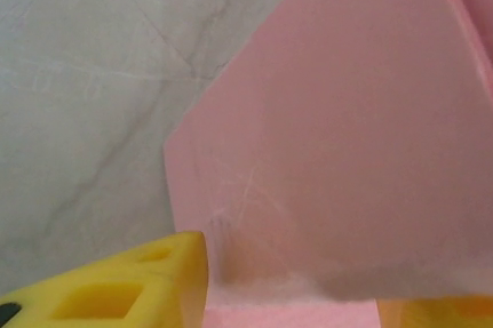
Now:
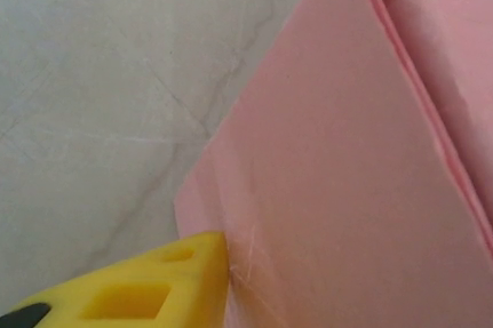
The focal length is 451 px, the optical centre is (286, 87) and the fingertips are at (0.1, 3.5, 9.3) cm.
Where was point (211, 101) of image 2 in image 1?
[196, 40]
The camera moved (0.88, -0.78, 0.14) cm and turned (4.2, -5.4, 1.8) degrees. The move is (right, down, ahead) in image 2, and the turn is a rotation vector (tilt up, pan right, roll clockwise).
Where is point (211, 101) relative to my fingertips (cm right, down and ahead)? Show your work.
Match in image 1: (196, 40)
Lens distortion: small
With the camera's turn undone = (196, 40) rotated by (-4.2, 5.4, -1.8) degrees = (239, 76)
Disparity in x = 239 - 211 = 28 px
Pixels from centre = 239 - 286 = -47 px
Depth = (focal length × move right - pixels from centre × move ahead) / disparity = (451 × 0.88 - (-47) × 0.14) / 28 = (396.88 - (-6.58)) / 28 = 403.46 / 28 = 14.4 cm
Right of the camera = (x - centre x) × depth / focal length = (211 - 286) × 14.4 / 451 = -2.4 cm
Down from the camera = (y - centre y) × depth / focal length = (101 - 87) × 14.4 / 451 = 0.4 cm
From the fingertips = (right, down, depth) - fingertips = (-2.4, 0.4, 14.4) - (0.1, 3.5, 9.3) = (-2.5, -3.1, 5.1) cm
Between the fingers? no
